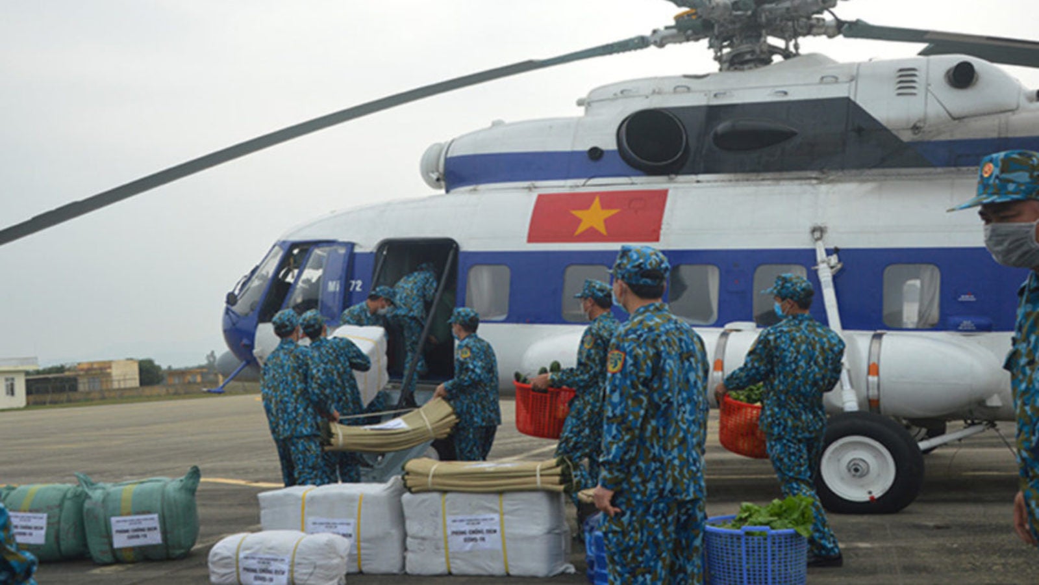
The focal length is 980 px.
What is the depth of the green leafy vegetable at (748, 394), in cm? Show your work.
Opposite edges: (728, 393), (762, 397)
Real size ≈ 28.2 cm
Size in pixels = √((762 - 728)² + (397 - 393)²) = 34 px
Distance = focal length × real size / size in pixels = 980 × 28.2 / 34 = 812.8 cm
